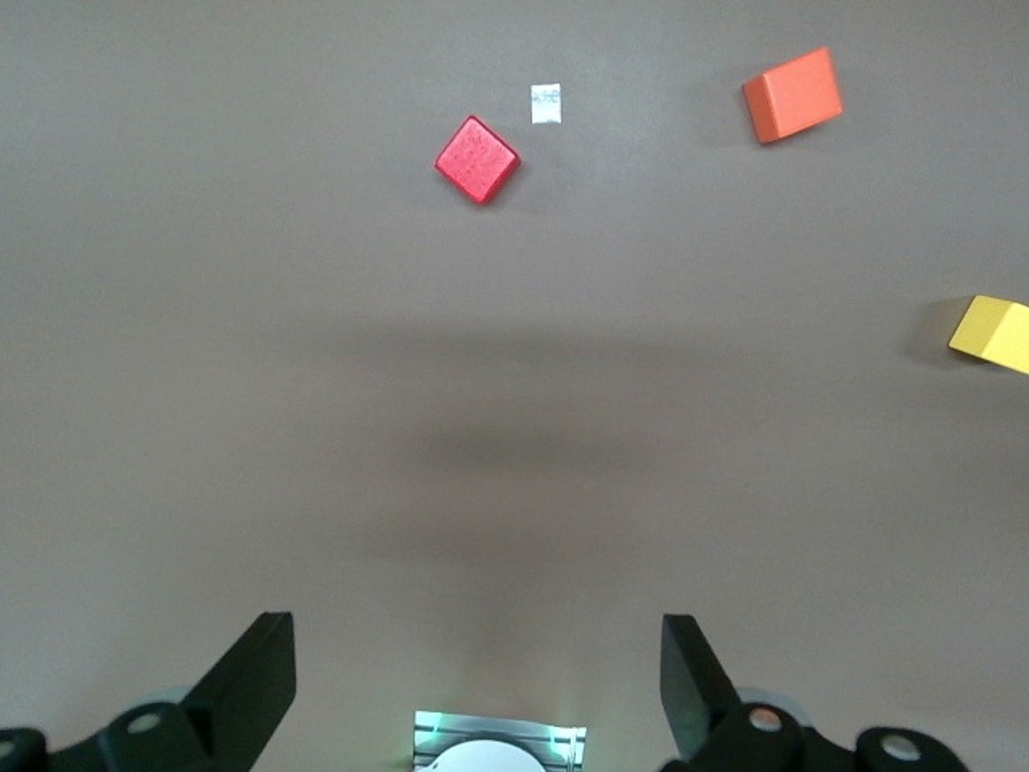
the red cube @ (478, 161) width, estimated - 2.1 inches
direct distance the small pale tag @ (547, 105)–the yellow cube @ (991, 333) - 16.3 inches
sensor-to-small pale tag @ (547, 105) distance - 20.2 inches
